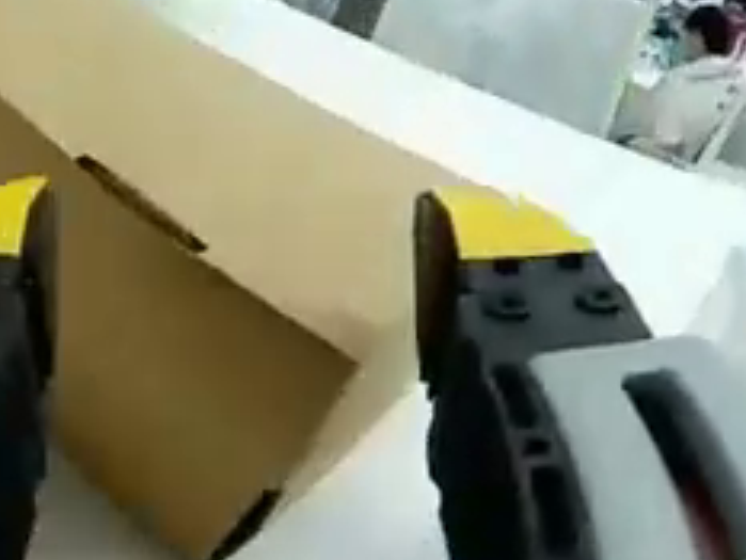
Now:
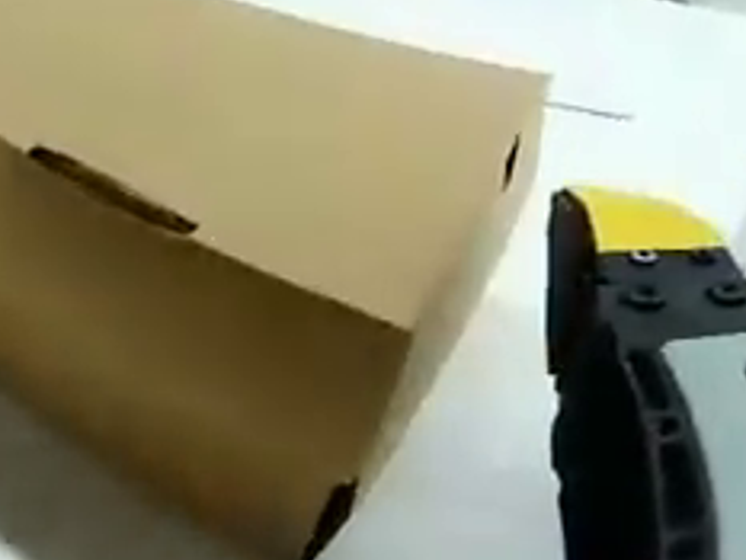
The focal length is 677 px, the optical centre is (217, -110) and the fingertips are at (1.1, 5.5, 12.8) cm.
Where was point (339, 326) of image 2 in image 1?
[296, 349]
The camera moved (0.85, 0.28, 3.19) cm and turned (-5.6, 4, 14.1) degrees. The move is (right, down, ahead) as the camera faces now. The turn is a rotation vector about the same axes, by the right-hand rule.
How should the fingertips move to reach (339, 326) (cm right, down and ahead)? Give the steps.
Same point in image 1: (296, 349)
Lens distortion: too large to triangulate
Estimated depth ~ 8.2 cm
Right of the camera ~ 1.8 cm
Down from the camera ~ 6.3 cm
From the fingertips = (right, down, depth) - fingertips = (1.8, 6.3, 8.2) - (1.1, 5.5, 12.8) = (0.7, 0.8, -4.6) cm
Would the fingertips close on that exact spot? maybe
